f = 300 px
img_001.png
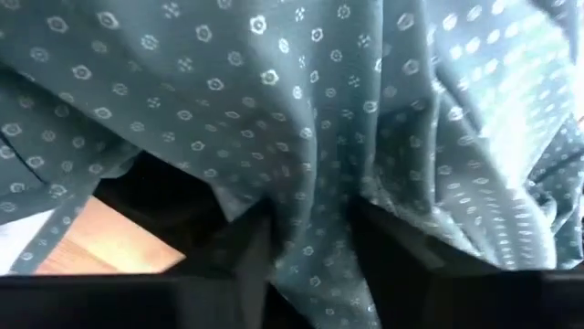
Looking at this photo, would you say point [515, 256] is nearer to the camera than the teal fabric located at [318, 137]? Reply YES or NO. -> NO
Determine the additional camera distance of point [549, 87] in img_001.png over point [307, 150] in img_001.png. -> 2.6 centimetres
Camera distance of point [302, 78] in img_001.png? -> 8.1 centimetres
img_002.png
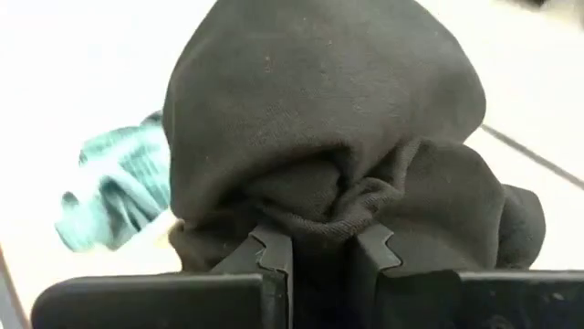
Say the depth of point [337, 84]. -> 8.9 centimetres
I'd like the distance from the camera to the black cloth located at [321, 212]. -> 8.4 centimetres
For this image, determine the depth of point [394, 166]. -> 9.6 centimetres
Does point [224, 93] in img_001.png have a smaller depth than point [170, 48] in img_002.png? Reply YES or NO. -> YES
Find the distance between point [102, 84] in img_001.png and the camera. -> 7.7 centimetres
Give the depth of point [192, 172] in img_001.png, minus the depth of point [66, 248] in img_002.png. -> -31.7 centimetres
